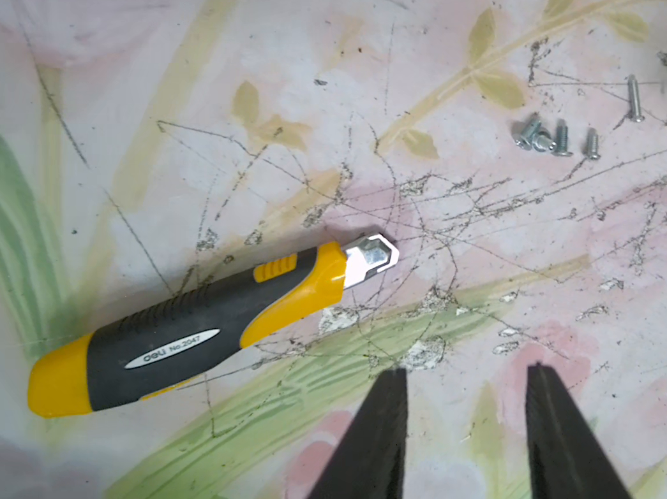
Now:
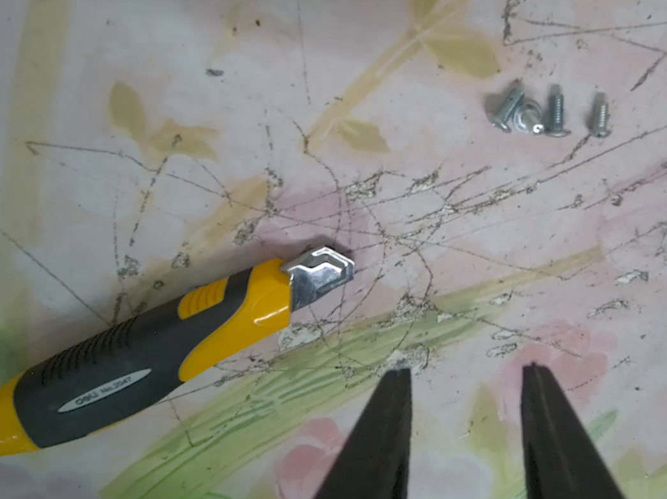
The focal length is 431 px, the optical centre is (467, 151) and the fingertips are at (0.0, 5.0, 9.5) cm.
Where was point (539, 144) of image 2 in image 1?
[547, 164]
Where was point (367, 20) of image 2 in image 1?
[436, 57]
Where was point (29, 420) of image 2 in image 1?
[95, 376]
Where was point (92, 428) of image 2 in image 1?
[146, 391]
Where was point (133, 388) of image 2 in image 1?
[198, 348]
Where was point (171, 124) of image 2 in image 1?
[277, 118]
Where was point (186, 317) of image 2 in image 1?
[261, 280]
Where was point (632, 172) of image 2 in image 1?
[612, 193]
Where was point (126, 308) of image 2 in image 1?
[194, 280]
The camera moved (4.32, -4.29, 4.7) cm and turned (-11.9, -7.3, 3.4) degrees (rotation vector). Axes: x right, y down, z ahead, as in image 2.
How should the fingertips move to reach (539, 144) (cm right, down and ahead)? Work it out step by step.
Match in image 1: (547, 164)
Lens distortion: small
Corrected for the turn = (547, 164) rotated by (11.9, 7.3, -3.4) degrees = (605, 66)
Parallax in y = 66 − 144 = -78 px
Pixels from centre = 66 − 151 = -85 px
Depth = (focal length × move down − pixels from centre × move ahead) / parallax = (431 × (-4.29) − (-85) × 4.7) / (-78) = (-1848.99 − (-399.5)) / (-78) = -1449.49 / (-78) = 18.6 cm
Right of the camera = (x − centre x) × depth / focal length = (539 − 467) × 18.6 / 431 = 3.1 cm
Down from the camera = (y − centre y) × depth / focal length = (144 − 151) × 18.6 / 431 = -0.3 cm
From the fingertips = (right, down, depth) − fingertips = (3.1, -0.3, 18.6) − (0.0, 5.0, 9.5) = (3.1, -5.3, 9.1) cm
Is that point where the fingertips would close? no
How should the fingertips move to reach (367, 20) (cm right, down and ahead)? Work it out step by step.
Match in image 1: (436, 57)
Lens distortion: small
Corrected for the turn = (436, 57) rotated by (11.9, 7.3, -3.4) degrees = (482, -42)
Parallax in x = 482 − 367 = 115 px
Pixels from centre = 482 − 467 = 15 px
Depth = (focal length × move right − pixels from centre × move ahead) / parallax = (431 × 4.32 − 15 × 4.7) / 115 = (1861.92 − 70.5) / 115 = 1791.42 / 115 = 15.6 cm
Right of the camera ≈ -3.6 cm
Down from the camera ≈ -4.4 cm
From the fingertips = (right, down, depth) − fingertips = (-3.6, -4.4, 15.6) − (0.0, 5.0, 9.5) = (-3.6, -9.4, 6.1) cm
Is that point where the fingertips would close? no
